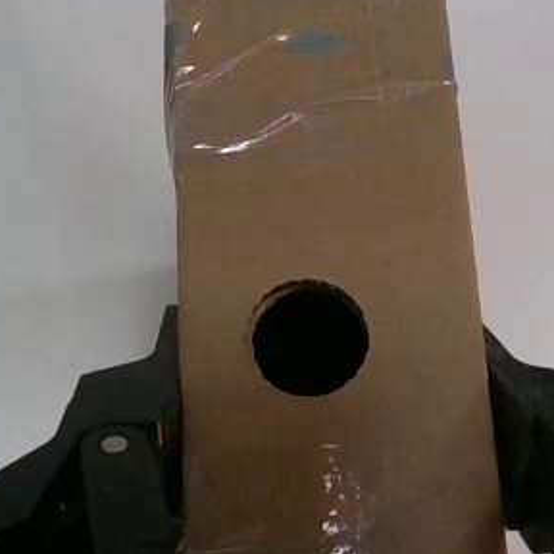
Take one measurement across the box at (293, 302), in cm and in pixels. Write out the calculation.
Physical size ~ 4.8 cm
Edges: (180, 314), (475, 285)
Size in the image = sqrt((475 - 180)**2 + (314 - 285)**2) = 296 px
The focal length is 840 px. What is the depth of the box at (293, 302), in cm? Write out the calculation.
Depth = focal length * physical size / size in the image = 840 * 4.8 / 296 = 13.6 cm
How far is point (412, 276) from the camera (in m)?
0.138
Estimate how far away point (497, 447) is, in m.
0.136
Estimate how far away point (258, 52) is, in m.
0.146
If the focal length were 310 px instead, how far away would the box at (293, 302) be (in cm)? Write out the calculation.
Depth = focal length * physical size / size in the image = 310 * 4.8 / 296 = 5.0 cm
